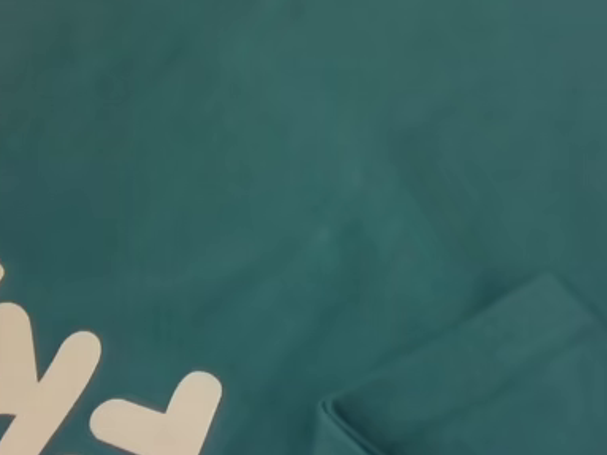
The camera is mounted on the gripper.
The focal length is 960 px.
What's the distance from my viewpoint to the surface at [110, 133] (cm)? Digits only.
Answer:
31.8
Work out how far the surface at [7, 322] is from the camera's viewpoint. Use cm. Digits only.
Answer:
27.6
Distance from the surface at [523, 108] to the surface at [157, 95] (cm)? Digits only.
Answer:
12.8
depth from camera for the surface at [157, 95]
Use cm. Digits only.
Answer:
33.0
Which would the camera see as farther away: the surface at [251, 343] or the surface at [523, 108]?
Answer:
surface at [523, 108]
